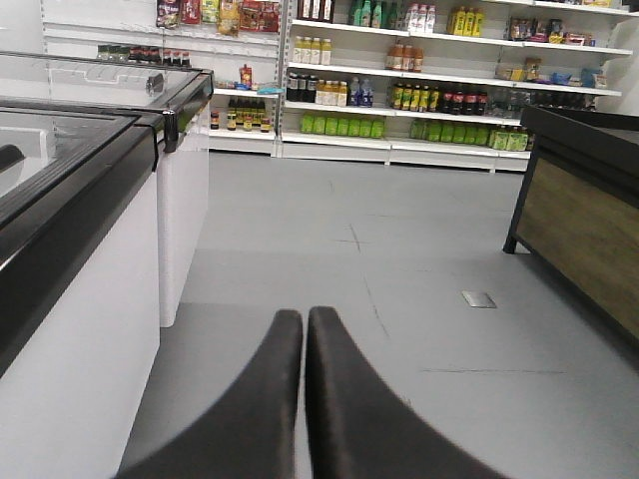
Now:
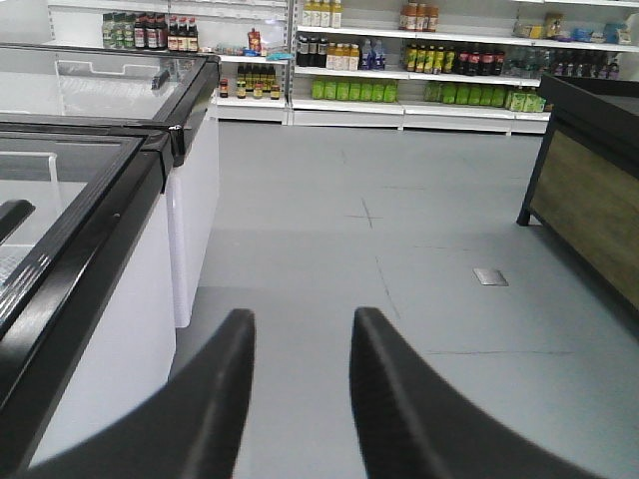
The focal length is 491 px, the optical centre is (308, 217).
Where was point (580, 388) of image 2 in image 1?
[573, 406]
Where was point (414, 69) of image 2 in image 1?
[401, 107]
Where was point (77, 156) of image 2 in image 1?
[69, 127]
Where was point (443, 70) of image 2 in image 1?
[428, 108]
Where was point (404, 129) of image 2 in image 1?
[391, 163]
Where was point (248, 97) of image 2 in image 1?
[238, 129]
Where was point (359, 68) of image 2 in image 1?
[348, 104]
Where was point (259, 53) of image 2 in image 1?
[250, 87]
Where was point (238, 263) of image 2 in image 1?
[224, 282]
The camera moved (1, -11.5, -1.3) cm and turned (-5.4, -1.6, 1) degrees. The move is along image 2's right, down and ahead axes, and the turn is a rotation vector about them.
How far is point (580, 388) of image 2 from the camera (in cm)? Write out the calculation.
Same point in image 1: (573, 406)
Lens distortion: small
With the camera's turn undone = (573, 406) rotated by (5.4, 1.6, -1) degrees = (585, 352)
Parallax in y = 352 - 388 = -36 px
Pixels from centre = 352 - 217 = 135 px
Depth = (focal length · move down - pixels from centre · move ahead) / parallax = (491 · (-11.5) - 135 · (-1.3)) / (-36) = (-5646.5 - (-175.5)) / (-36) = -5471 / (-36) = 152.0 cm
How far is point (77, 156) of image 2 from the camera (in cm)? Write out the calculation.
Same point in image 1: (69, 127)
Lens distortion: small
With the camera's turn undone = (69, 127) rotated by (5.4, 1.6, -1) degrees = (79, 84)
Parallax in y = 84 - 156 = -72 px
Pixels from centre = 84 - 217 = -133 px
Depth = (focal length · move down - pixels from centre · move ahead) / parallax = (491 · (-11.5) - (-133) · (-1.3)) / (-72) = (-5646.5 - 172.9) / (-72) = -5819.4 / (-72) = 80.8 cm
